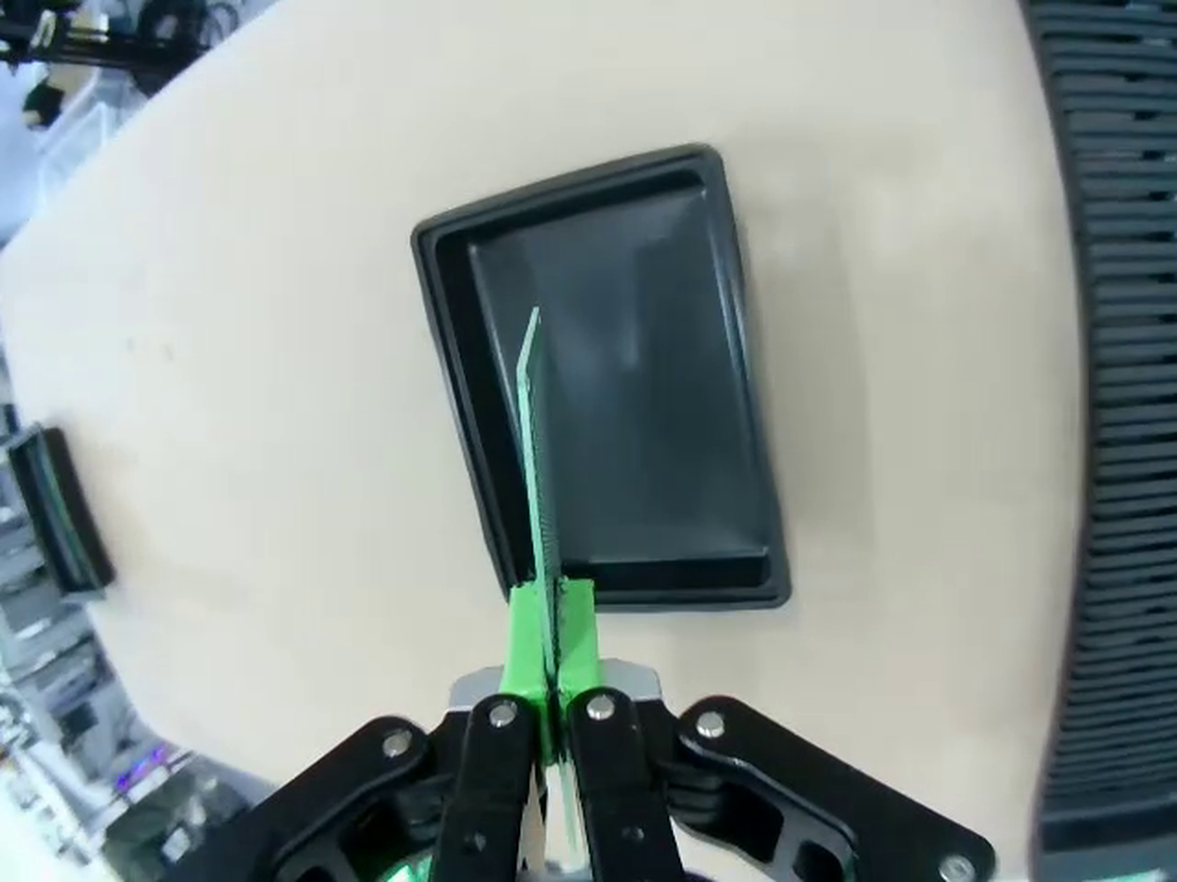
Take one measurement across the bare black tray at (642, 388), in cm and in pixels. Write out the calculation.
Real span ≈ 18.6 cm
Opposite edges: (562, 178), (648, 607)
Span in pixels = √((648 − 562)² + (607 − 178)²) = 438 px
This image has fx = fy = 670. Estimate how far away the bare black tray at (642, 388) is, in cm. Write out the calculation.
Depth = focal length × real span / span in pixels = 670 × 18.6 / 438 = 28.5 cm
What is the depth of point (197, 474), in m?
0.429
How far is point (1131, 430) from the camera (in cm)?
19.9
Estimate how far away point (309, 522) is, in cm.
39.6
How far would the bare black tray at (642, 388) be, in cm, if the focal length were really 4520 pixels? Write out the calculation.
Depth = focal length × real span / span in pixels = 4520 × 18.6 / 438 = 191.9 cm
